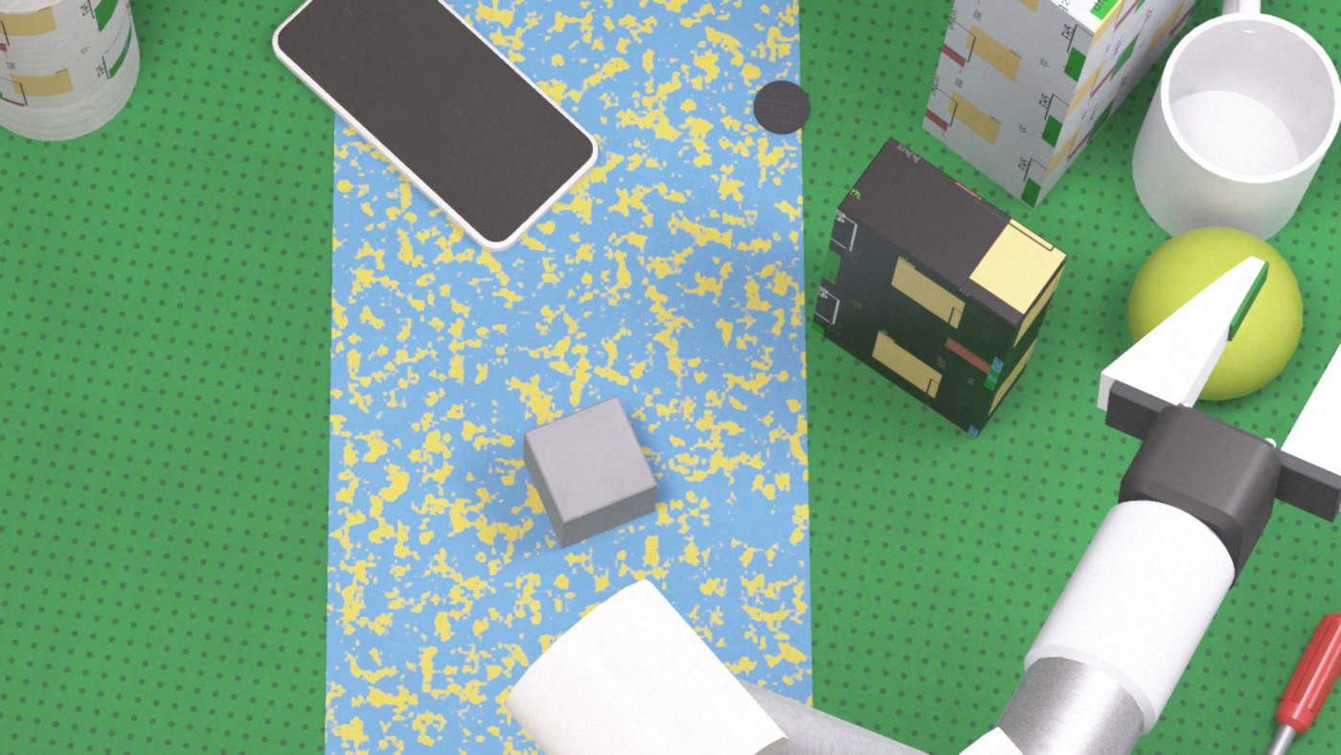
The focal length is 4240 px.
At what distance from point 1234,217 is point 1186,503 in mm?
353

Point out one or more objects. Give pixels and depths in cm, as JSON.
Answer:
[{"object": "phone", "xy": [441, 109], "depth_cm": 188.6}, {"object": "coin", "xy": [782, 107], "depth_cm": 189.9}]

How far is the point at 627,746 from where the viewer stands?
1269mm

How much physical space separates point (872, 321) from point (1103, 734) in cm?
37.3

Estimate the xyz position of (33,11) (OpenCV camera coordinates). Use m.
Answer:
(-0.262, -0.150, 1.744)

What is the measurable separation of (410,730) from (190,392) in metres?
0.180

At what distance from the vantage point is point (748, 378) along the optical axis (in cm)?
186.2

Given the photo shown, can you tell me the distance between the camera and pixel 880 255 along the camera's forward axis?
5.698 feet

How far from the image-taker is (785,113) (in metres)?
1.898

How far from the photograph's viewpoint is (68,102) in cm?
184.5

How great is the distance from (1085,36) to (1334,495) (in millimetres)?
251

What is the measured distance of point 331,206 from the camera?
1.880 meters

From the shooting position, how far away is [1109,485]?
185.5cm

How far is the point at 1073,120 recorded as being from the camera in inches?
71.15

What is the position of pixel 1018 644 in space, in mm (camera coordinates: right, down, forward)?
(150, 115, 1832)
